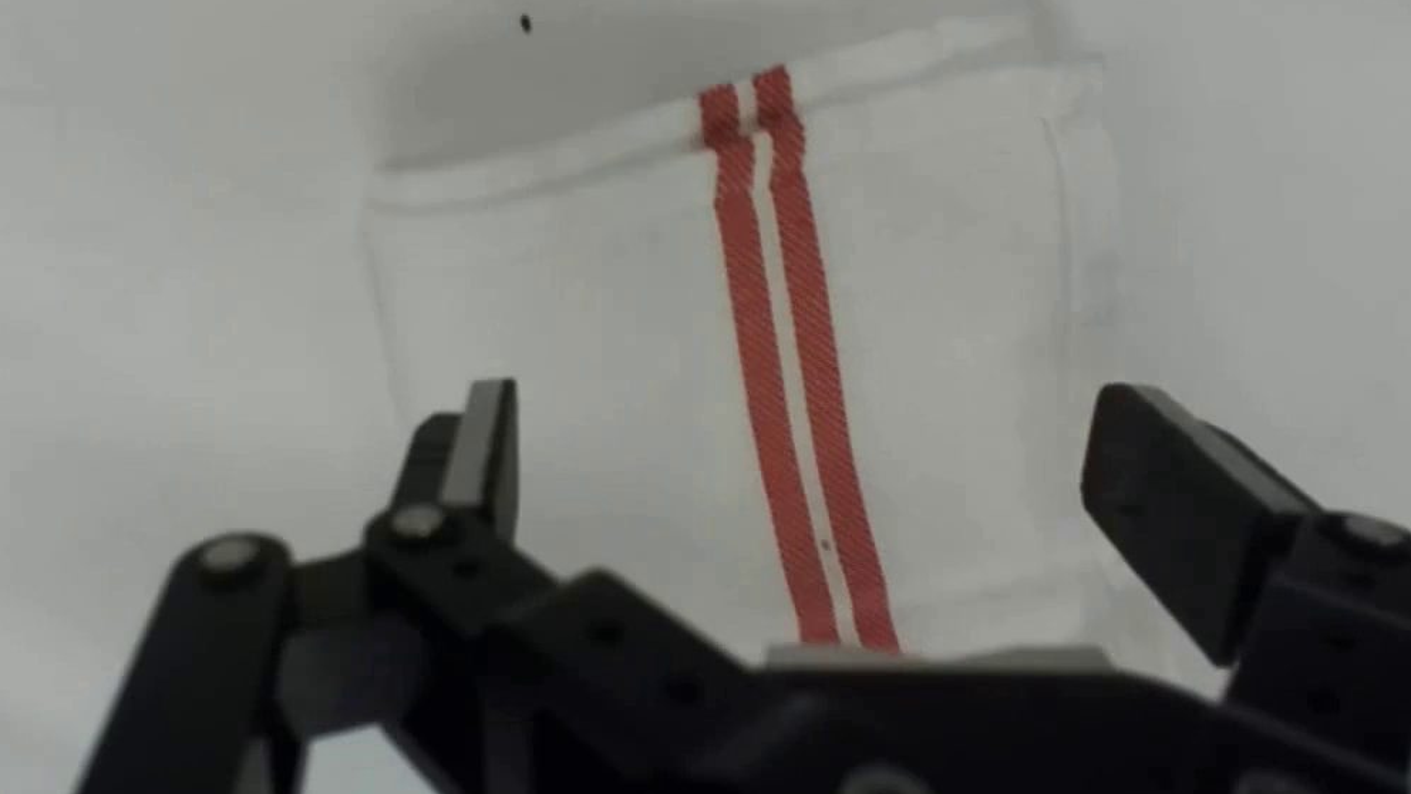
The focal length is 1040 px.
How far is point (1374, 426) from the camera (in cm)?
29.9
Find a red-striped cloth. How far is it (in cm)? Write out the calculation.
Pixel: (775, 281)
Opposite edges: (399, 397), (1109, 321)
Size in the image = sqrt((1109 - 399)^2 + (397 - 321)^2) = 714 px
True size ≈ 18.4 cm
Distance = focal length * true size / size in the image = 1040 * 18.4 / 714 = 26.8 cm
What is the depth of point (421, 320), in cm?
24.3
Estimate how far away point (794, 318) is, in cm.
25.8
